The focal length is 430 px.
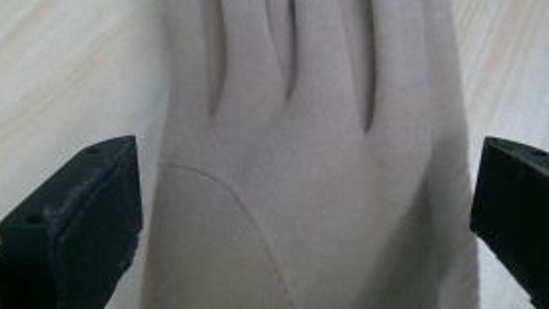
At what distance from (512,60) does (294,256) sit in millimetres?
127

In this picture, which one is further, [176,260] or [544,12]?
[544,12]

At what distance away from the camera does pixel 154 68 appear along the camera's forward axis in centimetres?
15.2

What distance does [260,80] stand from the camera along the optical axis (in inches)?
4.96

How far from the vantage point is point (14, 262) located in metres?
0.063

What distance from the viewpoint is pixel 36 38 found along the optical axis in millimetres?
152

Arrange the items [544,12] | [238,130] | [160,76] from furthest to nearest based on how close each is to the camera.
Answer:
[544,12], [160,76], [238,130]

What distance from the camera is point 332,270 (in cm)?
9.7

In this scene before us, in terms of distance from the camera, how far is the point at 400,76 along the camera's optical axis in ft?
0.390

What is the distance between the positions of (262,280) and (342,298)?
1.8cm

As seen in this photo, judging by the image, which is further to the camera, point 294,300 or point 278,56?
point 278,56

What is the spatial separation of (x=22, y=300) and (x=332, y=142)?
0.073m

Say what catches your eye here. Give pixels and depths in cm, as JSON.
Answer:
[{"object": "glove", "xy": [316, 194], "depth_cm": 10.3}]

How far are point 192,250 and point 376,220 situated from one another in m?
0.043

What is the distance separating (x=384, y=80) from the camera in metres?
0.118

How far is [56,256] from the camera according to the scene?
6.4 cm

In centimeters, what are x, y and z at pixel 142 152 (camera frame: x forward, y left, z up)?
(13.7, 4.2, 0.1)

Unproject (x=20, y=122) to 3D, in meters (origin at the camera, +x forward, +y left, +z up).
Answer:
(0.140, 0.083, 0.011)
